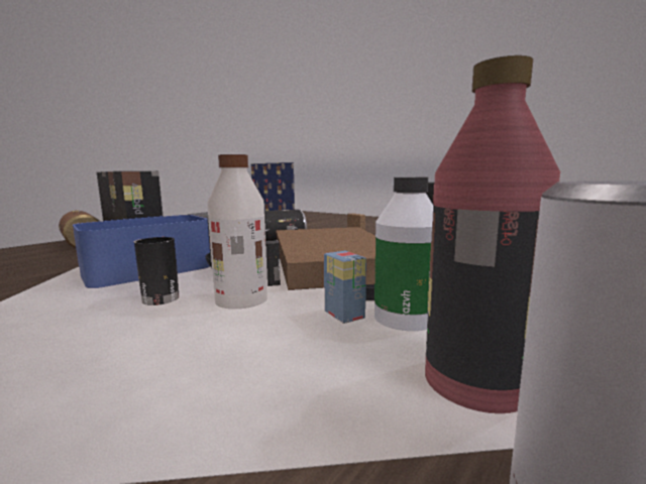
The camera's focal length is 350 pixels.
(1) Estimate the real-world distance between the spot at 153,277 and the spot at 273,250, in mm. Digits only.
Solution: 133
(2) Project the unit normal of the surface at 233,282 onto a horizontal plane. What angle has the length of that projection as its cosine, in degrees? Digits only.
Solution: 0
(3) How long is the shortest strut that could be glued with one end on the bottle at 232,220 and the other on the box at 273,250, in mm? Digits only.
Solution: 18
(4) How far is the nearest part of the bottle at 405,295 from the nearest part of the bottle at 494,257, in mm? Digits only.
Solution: 43
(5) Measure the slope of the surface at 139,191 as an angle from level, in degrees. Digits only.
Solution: 90
